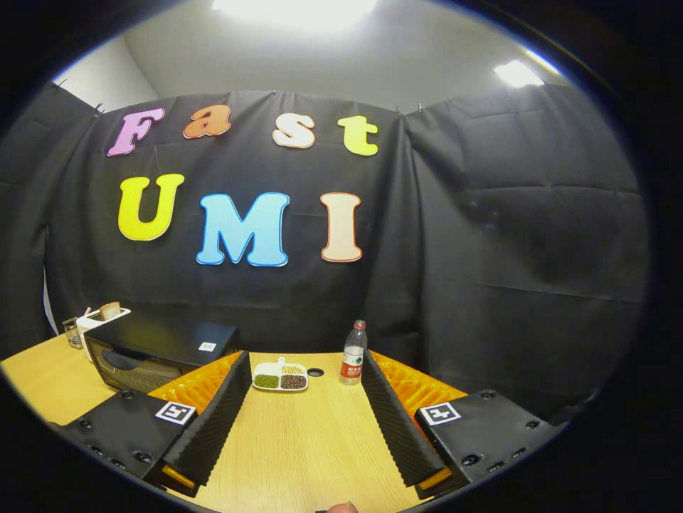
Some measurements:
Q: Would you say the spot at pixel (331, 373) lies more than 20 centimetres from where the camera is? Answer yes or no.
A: yes
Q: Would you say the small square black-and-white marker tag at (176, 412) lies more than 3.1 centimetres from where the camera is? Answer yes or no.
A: yes
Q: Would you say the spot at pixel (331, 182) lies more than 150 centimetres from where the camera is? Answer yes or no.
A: no
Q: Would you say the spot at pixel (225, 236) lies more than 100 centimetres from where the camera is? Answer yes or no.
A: no
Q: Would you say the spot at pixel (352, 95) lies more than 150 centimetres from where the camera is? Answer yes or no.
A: no
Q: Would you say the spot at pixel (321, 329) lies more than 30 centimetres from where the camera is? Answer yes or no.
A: yes
